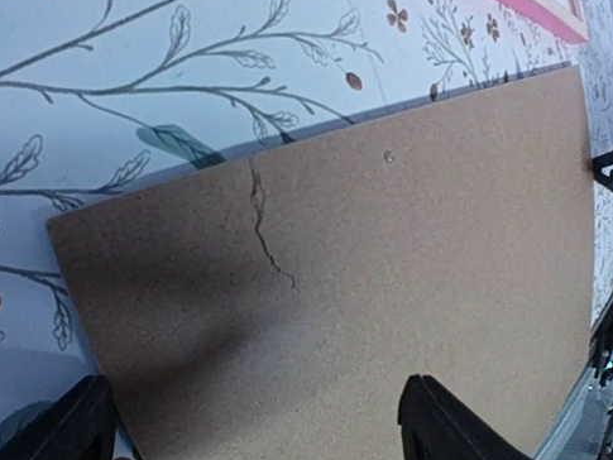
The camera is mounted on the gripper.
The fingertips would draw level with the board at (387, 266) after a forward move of 0.057m.
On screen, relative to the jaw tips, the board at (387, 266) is higher.
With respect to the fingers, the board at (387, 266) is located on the right.
